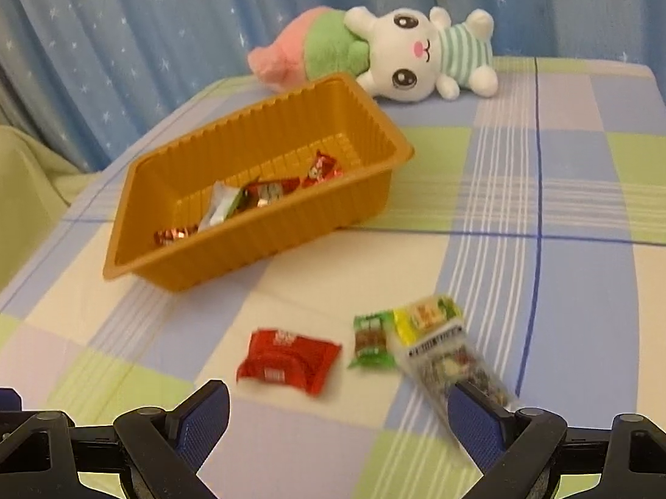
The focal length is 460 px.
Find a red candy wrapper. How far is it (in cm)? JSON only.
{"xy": [280, 357], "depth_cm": 28.8}
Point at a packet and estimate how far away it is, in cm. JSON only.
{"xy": [371, 329], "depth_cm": 29.9}
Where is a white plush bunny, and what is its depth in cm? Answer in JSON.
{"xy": [419, 54], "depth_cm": 49.2}
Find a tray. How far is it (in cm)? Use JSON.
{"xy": [270, 139], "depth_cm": 49.8}
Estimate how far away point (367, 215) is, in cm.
39.4
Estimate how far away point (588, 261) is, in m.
0.300
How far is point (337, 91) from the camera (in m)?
0.478
